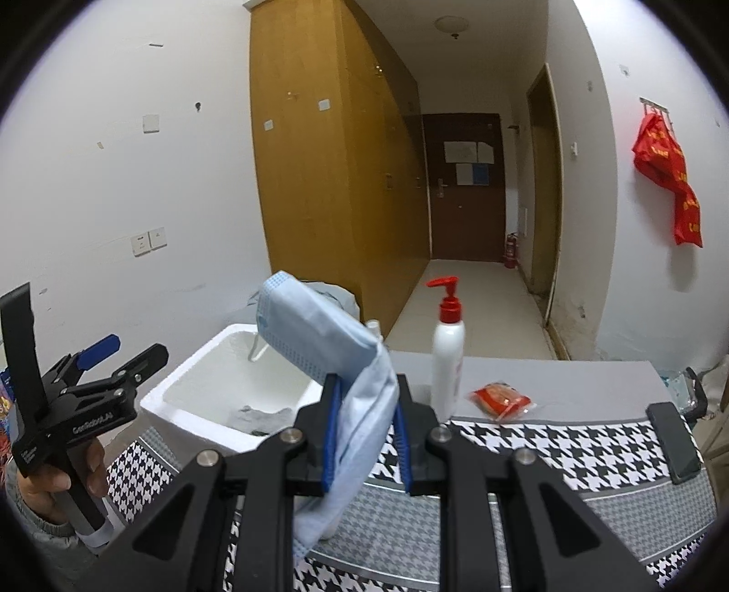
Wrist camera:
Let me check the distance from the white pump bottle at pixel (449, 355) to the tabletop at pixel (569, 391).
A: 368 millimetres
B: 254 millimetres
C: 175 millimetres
B
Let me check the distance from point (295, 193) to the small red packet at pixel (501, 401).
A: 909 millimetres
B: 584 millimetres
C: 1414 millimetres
C
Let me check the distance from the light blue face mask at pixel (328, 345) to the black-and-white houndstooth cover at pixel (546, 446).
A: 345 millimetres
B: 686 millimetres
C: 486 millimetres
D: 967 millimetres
A
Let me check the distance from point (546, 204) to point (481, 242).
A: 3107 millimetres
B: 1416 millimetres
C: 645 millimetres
B
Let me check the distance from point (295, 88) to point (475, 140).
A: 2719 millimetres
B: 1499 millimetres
A
